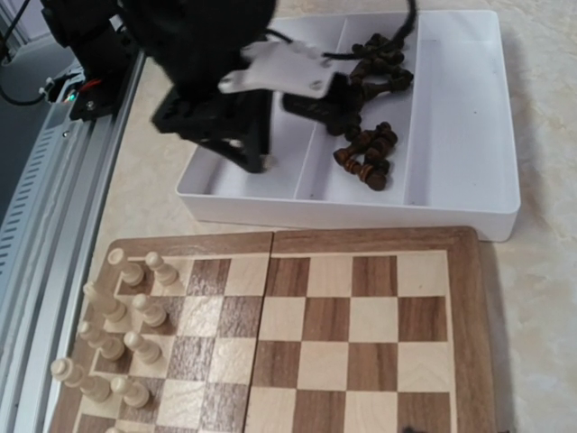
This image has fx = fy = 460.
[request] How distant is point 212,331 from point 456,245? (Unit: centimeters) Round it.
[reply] 17
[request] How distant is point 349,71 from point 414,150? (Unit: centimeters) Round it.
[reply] 13
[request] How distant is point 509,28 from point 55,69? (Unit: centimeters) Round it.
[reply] 64
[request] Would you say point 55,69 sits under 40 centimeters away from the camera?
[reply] No
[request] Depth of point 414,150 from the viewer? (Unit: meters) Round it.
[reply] 0.38
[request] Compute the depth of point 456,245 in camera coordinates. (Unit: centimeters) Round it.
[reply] 30
